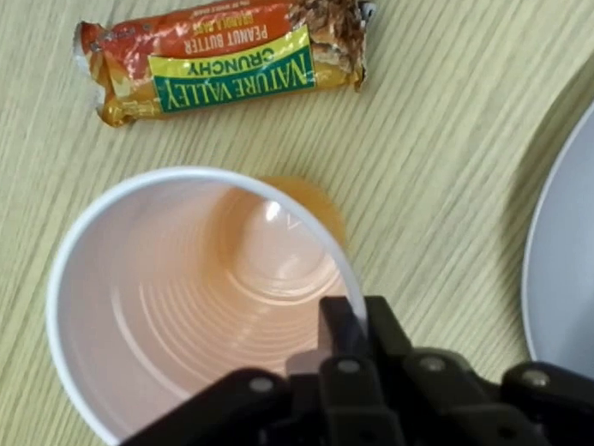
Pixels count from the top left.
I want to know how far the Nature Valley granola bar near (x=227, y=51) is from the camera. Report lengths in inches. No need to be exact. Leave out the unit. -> 10
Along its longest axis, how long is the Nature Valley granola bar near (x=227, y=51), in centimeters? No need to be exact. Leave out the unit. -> 12
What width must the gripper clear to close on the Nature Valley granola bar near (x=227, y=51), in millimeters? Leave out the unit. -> 41
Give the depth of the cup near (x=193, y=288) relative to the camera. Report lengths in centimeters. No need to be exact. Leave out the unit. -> 24
